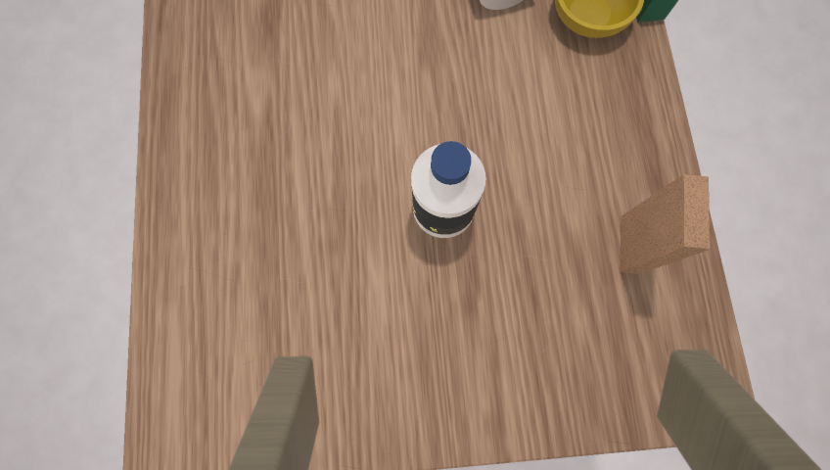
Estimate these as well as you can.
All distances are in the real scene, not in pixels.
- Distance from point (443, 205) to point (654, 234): 177 mm
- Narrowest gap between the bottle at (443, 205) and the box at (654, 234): 144 mm
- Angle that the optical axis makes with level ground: 77 degrees
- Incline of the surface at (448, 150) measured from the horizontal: 0 degrees
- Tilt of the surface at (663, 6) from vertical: 0 degrees
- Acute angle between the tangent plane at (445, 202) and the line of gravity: 35 degrees
